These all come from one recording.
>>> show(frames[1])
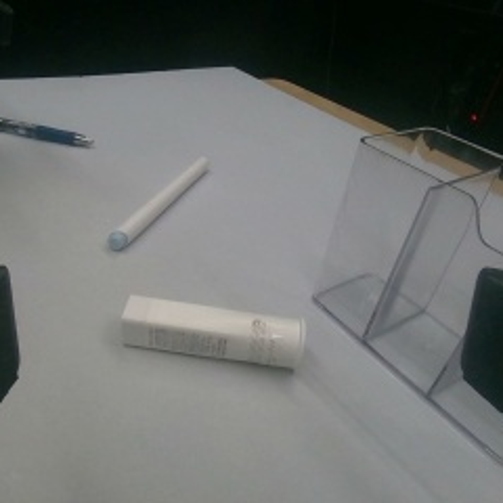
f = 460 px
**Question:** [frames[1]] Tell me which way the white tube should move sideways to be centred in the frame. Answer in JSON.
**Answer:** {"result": "right"}

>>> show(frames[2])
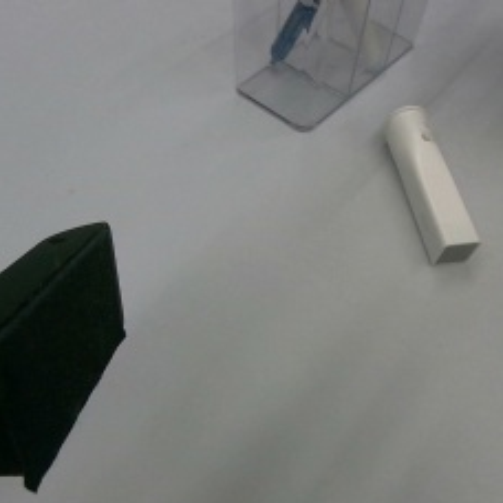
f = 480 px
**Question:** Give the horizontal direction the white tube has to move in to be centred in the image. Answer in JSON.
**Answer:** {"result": "left"}

